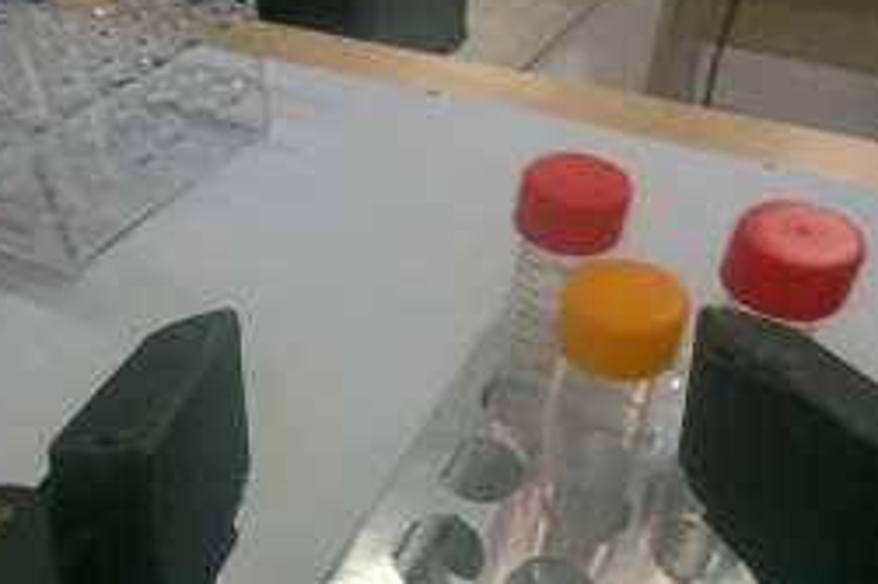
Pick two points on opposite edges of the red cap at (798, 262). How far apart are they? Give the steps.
Physical size ≈ 2.0 cm
Edge pixels: (731, 238), (853, 282)
Size in the image = √((853 - 731)² + (282 - 238)²) = 130 px
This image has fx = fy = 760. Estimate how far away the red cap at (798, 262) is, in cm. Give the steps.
Depth = focal length · physical size / size in the image = 760 · 2.0 / 130 = 11.7 cm
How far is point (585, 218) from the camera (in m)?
0.138
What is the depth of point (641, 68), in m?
2.188
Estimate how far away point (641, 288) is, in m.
0.125
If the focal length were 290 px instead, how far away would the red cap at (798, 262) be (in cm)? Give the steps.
Depth = focal length · physical size / size in the image = 290 · 2.0 / 130 = 4.5 cm
